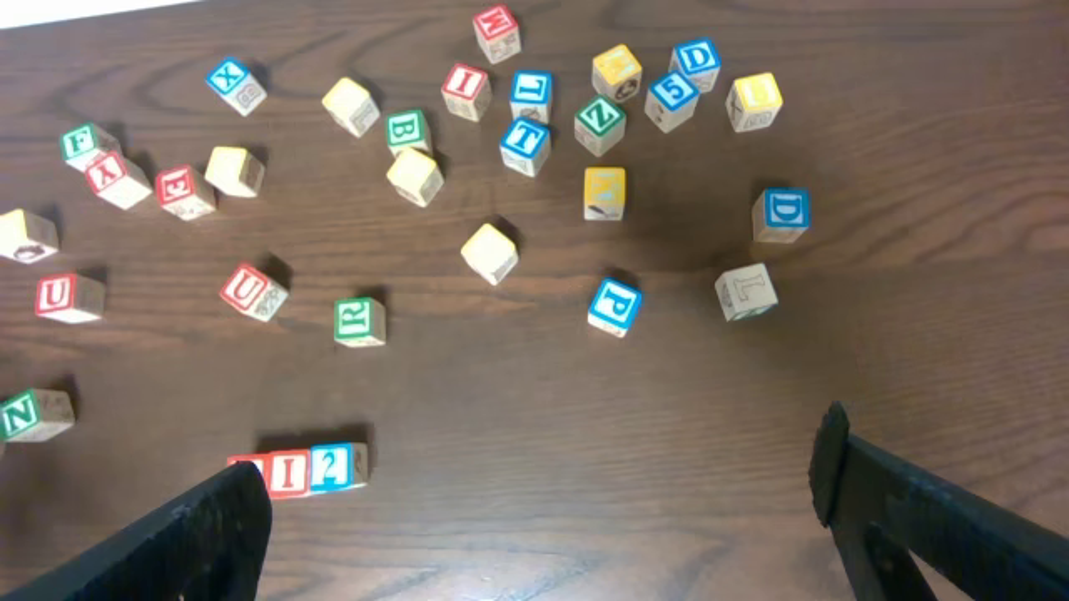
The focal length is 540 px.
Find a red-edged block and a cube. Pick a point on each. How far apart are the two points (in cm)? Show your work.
Red-edged block: at (291, 461), depth ≈ 37.3 cm
Cube: at (618, 299), depth ≈ 38.4 cm
Difference in the image plane ≈ 25.4 cm
Depth difference = 38.4 - 37.3 = 1.1 cm
Distance = √(difference in the image plane² + depth difference²) = √(25.4² + 1.1²) = 25.4 cm
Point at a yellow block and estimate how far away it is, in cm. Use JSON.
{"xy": [618, 65], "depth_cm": 43.6}
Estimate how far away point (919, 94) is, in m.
0.442
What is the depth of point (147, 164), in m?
0.486
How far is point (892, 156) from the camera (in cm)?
42.9
